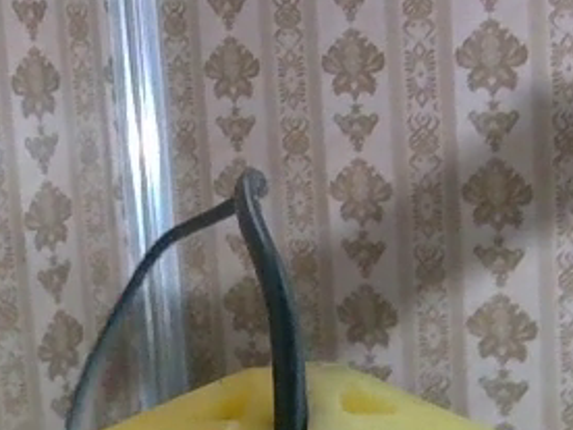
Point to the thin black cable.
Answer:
[277, 320]

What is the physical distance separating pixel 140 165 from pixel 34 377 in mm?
253

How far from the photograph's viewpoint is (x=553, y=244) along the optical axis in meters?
0.77

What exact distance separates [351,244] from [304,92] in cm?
16.7

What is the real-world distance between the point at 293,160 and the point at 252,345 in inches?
8.82

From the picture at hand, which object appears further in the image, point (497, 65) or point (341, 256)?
point (341, 256)

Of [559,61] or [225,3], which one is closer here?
[559,61]

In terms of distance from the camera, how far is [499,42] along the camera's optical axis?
0.75m

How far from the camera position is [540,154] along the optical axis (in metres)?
0.76

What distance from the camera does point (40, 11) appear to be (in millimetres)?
791

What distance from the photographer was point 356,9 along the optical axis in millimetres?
798

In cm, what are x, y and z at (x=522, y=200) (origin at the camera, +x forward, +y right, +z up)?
(77.6, 22.5, 1.5)

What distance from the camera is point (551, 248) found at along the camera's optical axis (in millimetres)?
776

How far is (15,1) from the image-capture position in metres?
0.76

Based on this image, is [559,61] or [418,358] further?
[418,358]

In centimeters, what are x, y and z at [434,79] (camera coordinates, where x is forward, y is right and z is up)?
(78.2, 14.5, 13.2)

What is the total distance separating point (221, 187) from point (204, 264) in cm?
9.5

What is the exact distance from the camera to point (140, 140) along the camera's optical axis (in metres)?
0.92
